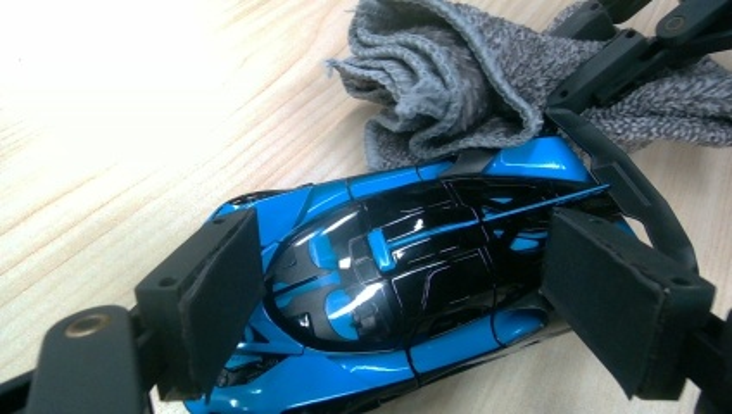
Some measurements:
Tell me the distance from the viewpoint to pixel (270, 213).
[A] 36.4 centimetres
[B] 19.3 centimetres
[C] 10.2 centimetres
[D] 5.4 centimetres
[C] 10.2 centimetres
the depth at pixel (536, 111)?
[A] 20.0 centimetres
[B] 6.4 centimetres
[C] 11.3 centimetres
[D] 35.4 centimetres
[C] 11.3 centimetres
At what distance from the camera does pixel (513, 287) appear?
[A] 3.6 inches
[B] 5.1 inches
[A] 3.6 inches
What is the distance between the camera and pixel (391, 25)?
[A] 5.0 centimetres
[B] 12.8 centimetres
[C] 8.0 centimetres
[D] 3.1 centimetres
[B] 12.8 centimetres
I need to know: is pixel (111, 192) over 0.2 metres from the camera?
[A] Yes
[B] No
[B] No
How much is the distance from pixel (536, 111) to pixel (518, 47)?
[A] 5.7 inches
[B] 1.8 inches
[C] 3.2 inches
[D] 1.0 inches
[D] 1.0 inches
